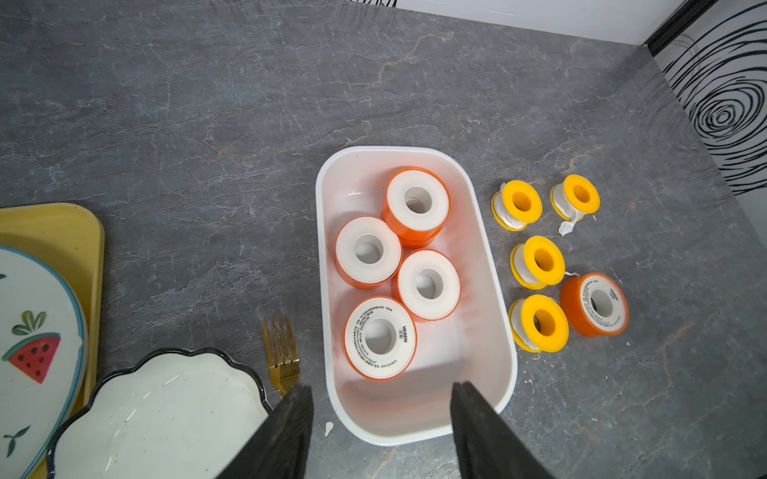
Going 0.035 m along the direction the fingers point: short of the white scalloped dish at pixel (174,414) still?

Yes.

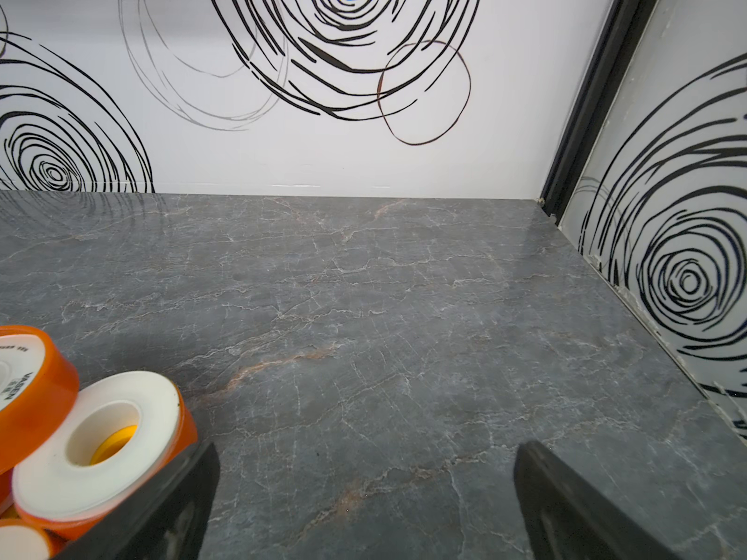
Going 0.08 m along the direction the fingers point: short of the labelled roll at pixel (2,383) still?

No.

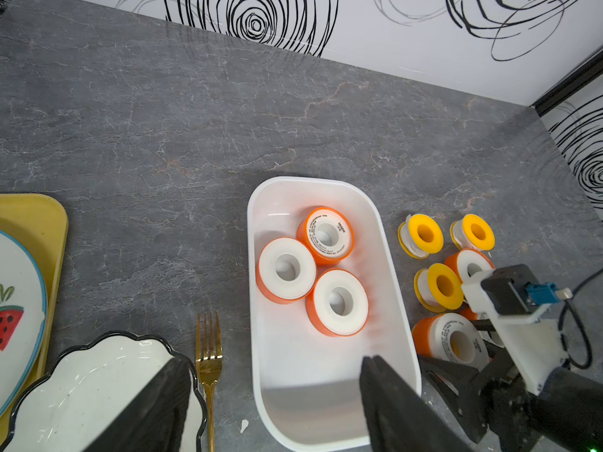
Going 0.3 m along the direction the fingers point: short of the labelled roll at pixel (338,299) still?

No.

